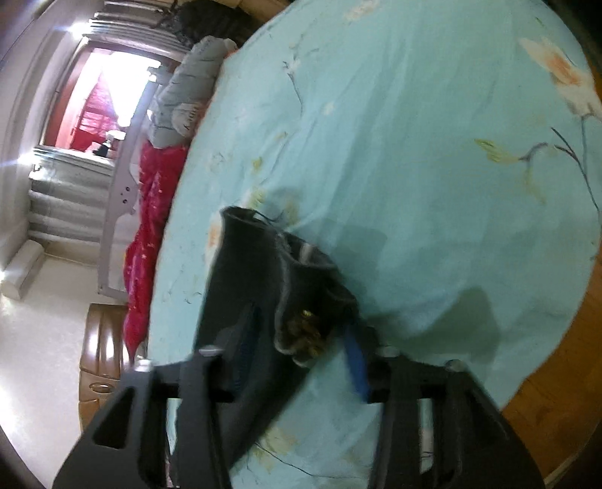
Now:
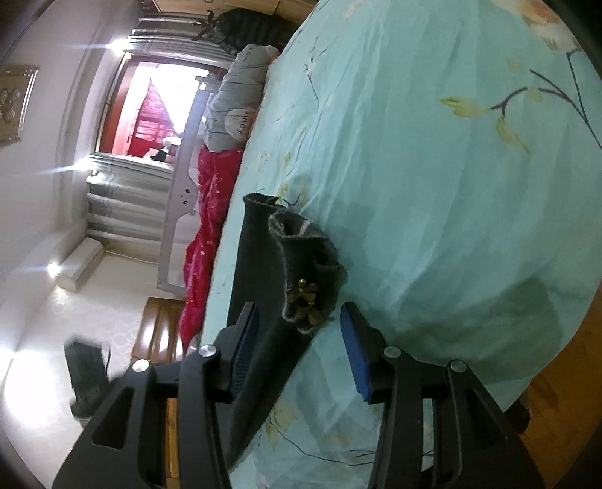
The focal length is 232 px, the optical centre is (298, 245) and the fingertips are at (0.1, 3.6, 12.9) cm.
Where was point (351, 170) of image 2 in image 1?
[368, 197]
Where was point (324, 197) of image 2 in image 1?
[326, 220]
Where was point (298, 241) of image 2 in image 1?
[312, 269]
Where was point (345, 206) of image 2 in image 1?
[360, 235]
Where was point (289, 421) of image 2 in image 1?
[288, 446]
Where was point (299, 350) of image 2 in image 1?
[294, 380]
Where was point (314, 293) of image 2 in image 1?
[319, 325]
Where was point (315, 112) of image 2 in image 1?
[299, 116]
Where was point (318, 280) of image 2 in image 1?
[327, 311]
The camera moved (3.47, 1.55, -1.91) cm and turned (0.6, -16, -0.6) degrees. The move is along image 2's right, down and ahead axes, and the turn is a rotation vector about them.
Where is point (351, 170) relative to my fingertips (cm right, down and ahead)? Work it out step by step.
In image 1: (368, 197)
Lens distortion: small
With the camera's turn undone = (368, 197) rotated by (-0.6, 16, 0.6) degrees = (448, 194)
Disparity in x = 448 − 351 = 97 px
Pixels from centre = 448 − 298 = 150 px
Depth = (focal length × move right − pixels from centre × move ahead) ÷ disparity = (232 × 3.47 − 150 × (-1.91)) ÷ 97 = (805.04 − (-286.5)) ÷ 97 = 1091.54 ÷ 97 = 11.3 cm
Right of the camera ≈ 2.7 cm
Down from the camera ≈ -3.8 cm
From the fingertips = (right, down, depth) − fingertips = (2.7, -3.8, 11.3) − (0.1, 3.6, 12.9) = (2.6, -7.4, -1.6) cm
Between the fingers? no
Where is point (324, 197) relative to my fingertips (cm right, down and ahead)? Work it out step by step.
In image 1: (326, 220)
Lens distortion: small
With the camera's turn undone = (326, 220) rotated by (-0.6, 16, 0.6) degrees = (396, 221)
Disparity in x = 396 − 324 = 72 px
Pixels from centre = 396 − 298 = 98 px
Depth = (focal length × move right − pixels from centre × move ahead) ÷ disparity = (232 × 3.47 − 98 × (-1.91)) ÷ 72 = (805.04 − (-187.18)) ÷ 72 = 992.22 ÷ 72 = 13.8 cm
Right of the camera ≈ 1.5 cm
Down from the camera ≈ -3.0 cm
From the fingertips = (right, down, depth) − fingertips = (1.5, -3.0, 13.8) − (0.1, 3.6, 12.9) = (1.4, -6.6, 0.9) cm
Between the fingers? no
